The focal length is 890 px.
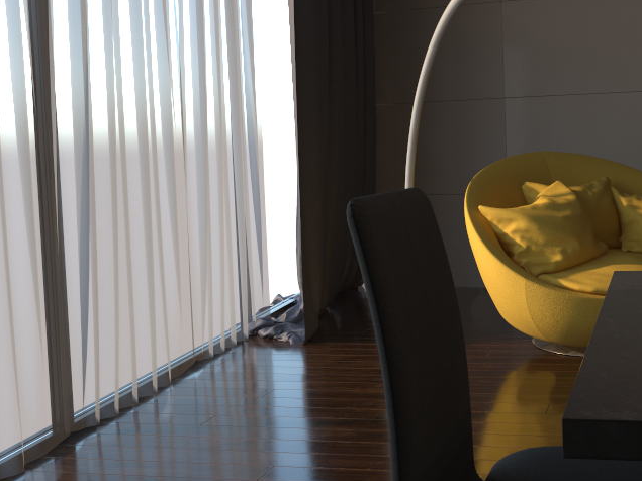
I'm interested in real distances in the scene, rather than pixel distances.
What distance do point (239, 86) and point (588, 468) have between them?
3875 millimetres

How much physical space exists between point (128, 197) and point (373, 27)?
10.3 feet

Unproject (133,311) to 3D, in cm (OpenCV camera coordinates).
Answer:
(-76, 29, 394)

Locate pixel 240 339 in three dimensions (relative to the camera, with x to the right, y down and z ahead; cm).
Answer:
(-43, 54, 512)

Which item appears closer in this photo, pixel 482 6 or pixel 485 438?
pixel 485 438

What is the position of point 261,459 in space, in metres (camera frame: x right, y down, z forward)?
(-0.19, 0.74, 3.16)

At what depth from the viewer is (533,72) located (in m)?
6.18

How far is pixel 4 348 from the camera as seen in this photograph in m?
3.15

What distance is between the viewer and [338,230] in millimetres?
5839

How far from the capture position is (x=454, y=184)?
21.5ft

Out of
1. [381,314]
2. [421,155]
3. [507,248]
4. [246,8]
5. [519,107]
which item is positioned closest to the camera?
[381,314]

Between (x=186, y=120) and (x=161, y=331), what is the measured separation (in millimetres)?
1055

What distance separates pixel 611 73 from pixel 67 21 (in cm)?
388

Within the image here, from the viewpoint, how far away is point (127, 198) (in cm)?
390

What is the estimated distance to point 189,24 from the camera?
4.53 m

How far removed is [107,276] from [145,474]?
94cm

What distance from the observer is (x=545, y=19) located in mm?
6110

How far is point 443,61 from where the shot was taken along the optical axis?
21.3 ft

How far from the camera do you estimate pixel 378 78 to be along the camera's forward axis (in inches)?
267

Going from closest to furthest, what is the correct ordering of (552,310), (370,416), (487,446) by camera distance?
(487,446)
(370,416)
(552,310)

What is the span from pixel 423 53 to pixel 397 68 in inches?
9.3

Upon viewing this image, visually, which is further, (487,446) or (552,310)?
(552,310)
